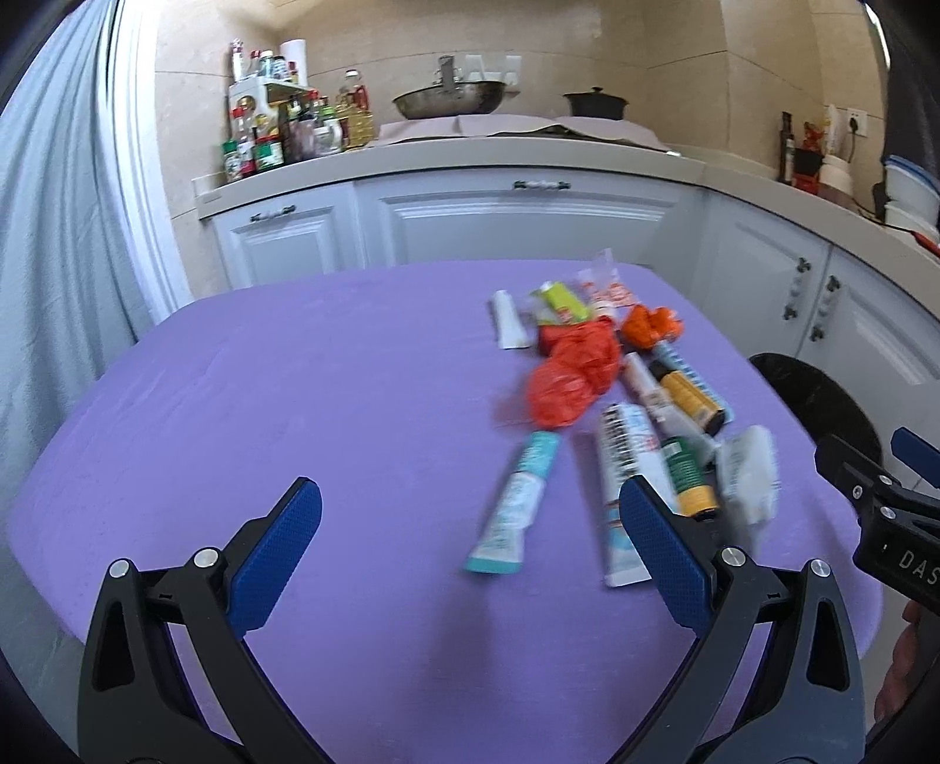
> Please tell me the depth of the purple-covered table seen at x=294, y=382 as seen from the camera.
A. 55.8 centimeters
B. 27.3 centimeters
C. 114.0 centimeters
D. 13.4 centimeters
B.
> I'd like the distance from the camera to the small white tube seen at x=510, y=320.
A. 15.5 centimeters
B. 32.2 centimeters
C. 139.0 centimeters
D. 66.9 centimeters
B.
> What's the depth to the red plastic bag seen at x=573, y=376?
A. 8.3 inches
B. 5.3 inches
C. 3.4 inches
A.
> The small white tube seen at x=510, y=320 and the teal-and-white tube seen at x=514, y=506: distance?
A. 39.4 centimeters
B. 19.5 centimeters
B.
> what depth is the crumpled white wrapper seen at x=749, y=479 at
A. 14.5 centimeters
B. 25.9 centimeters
A.
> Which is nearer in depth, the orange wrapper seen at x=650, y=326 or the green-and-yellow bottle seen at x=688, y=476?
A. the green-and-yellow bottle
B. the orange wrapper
A.
